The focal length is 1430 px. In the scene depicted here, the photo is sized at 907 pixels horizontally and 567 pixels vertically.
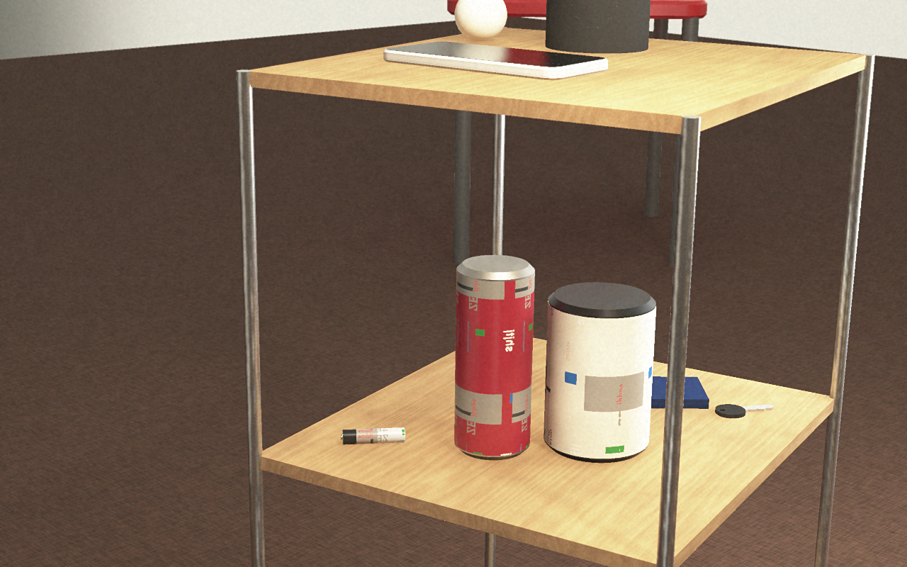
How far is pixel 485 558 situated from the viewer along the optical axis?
51.86 inches

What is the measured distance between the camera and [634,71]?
0.929 metres

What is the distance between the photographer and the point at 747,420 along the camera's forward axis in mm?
1057

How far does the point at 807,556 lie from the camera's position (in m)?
1.447

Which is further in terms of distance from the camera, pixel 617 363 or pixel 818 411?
pixel 818 411

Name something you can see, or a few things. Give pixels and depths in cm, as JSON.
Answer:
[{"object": "phone", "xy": [497, 60], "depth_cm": 91.1}]

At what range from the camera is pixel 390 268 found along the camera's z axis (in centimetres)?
247.5

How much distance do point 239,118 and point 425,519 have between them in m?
0.709

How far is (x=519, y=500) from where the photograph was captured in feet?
3.012

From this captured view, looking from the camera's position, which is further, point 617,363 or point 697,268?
point 697,268

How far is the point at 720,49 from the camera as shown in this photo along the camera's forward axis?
105.5cm

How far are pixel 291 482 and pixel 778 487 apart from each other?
0.549 metres

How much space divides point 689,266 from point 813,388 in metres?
1.204

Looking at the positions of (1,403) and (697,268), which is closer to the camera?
(1,403)

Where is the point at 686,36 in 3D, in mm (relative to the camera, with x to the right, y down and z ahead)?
(392, -414, 2393)

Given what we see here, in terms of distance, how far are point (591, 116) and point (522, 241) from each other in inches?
73.90

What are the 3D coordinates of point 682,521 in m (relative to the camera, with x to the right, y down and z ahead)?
(0.143, 0.149, 0.891)

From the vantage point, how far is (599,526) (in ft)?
2.895
